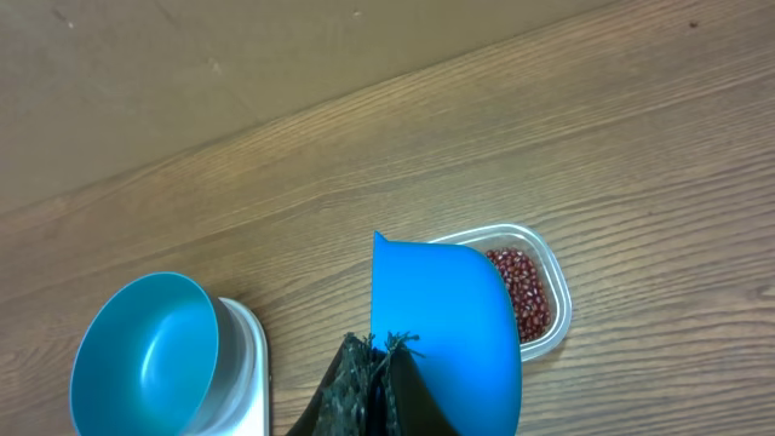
Measured at the fingertips, my distance to the blue bowl at (154,356) is 44.5 cm.
